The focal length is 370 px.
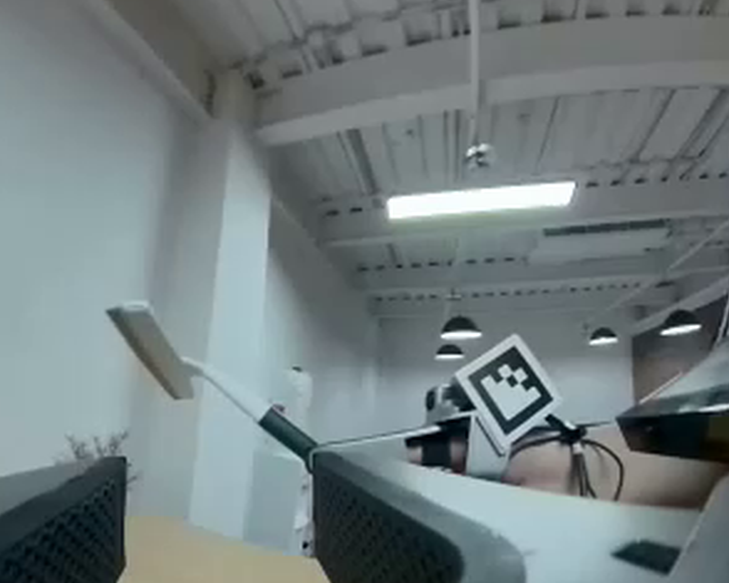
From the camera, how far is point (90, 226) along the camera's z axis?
43.37 inches

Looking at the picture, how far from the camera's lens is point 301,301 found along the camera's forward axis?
350.5 cm

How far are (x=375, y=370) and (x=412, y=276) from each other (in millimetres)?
1734

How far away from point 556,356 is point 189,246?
6120 mm

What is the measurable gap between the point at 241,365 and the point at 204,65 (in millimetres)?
1627

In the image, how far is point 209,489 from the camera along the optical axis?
1443mm

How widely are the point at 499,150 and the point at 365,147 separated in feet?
3.566

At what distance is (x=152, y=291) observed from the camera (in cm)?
144.7

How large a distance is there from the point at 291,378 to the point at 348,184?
1919 mm

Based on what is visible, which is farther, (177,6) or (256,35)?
(256,35)

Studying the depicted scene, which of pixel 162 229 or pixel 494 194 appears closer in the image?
pixel 162 229

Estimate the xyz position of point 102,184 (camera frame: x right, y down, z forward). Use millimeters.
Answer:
(-976, -422, 1156)

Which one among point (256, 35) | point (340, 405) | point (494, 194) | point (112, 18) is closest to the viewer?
point (112, 18)

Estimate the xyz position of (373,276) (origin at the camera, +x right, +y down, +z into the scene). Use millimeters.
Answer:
(131, -216, 5648)

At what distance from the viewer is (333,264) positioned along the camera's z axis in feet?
15.526

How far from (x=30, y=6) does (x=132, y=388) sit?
61.84 inches

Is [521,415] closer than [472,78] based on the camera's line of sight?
Yes

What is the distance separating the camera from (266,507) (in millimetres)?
1884

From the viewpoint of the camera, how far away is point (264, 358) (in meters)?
2.730

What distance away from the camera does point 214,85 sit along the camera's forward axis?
5.982 feet

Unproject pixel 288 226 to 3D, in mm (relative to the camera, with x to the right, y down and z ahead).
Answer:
(-628, -557, 3159)

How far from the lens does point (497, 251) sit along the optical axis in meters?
5.208

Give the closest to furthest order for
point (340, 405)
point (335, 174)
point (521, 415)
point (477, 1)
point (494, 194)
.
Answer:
1. point (521, 415)
2. point (477, 1)
3. point (494, 194)
4. point (335, 174)
5. point (340, 405)
